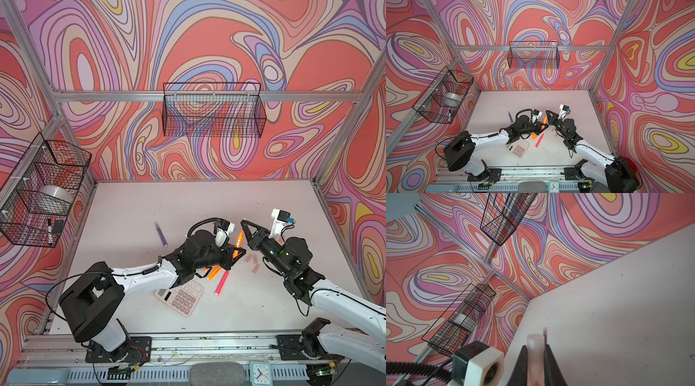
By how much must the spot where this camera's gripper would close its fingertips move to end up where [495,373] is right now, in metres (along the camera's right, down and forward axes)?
(-0.041, 0.034, 0.022)

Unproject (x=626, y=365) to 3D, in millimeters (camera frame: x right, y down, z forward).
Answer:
(197, 151, 229)

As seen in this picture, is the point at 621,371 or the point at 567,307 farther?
the point at 567,307

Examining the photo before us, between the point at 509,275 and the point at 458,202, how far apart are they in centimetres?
48.6

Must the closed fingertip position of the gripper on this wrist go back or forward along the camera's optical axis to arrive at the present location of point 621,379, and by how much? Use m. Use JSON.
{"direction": "forward", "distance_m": 0.128}

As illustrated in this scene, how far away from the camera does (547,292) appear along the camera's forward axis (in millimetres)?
753

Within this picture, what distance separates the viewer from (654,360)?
0.20 meters

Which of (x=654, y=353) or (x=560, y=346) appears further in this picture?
(x=560, y=346)

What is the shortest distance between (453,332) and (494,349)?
656mm

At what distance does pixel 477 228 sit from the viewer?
666 mm

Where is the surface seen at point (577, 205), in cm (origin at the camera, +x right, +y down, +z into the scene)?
(16.2, -29.1, 40.2)

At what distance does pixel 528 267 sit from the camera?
2.386 feet

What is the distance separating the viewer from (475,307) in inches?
27.68

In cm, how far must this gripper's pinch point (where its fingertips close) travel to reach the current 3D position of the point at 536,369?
2.6

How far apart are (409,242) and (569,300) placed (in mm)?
953

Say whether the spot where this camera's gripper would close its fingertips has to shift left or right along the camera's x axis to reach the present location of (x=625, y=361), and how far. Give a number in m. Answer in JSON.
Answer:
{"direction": "right", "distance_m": 0.198}

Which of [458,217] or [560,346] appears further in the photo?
[458,217]

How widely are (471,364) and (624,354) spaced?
30.5 centimetres

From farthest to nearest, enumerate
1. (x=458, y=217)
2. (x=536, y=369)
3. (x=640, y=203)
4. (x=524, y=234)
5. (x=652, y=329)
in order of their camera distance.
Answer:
(x=458, y=217), (x=524, y=234), (x=640, y=203), (x=652, y=329), (x=536, y=369)

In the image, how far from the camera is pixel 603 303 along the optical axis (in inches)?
14.09

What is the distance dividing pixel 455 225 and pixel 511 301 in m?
0.61

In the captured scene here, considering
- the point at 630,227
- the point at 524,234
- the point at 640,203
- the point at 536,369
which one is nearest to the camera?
the point at 536,369

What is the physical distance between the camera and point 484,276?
0.81 metres

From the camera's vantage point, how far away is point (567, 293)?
1.812 feet

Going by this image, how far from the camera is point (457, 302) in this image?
669 millimetres

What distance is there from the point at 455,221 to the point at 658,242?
988 mm

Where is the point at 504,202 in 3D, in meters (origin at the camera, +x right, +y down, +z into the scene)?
(-0.137, -0.376, 0.499)
